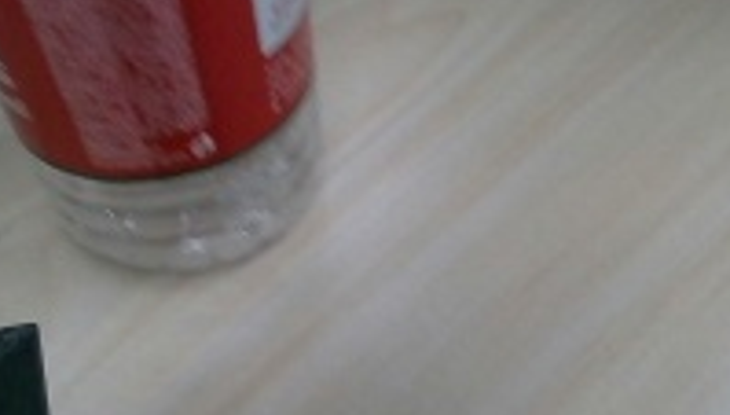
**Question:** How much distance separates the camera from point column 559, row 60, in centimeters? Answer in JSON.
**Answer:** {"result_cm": 22.8}

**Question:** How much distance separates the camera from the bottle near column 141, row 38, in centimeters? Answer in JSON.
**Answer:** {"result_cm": 12.7}

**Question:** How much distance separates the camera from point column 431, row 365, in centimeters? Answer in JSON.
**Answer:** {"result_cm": 16.6}

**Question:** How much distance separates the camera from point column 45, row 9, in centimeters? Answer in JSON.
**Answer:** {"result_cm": 12.2}

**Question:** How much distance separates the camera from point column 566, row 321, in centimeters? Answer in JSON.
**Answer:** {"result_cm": 17.3}

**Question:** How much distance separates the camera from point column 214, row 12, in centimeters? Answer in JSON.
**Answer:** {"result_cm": 13.0}

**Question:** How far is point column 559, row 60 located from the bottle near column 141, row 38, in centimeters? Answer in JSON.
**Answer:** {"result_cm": 13.6}

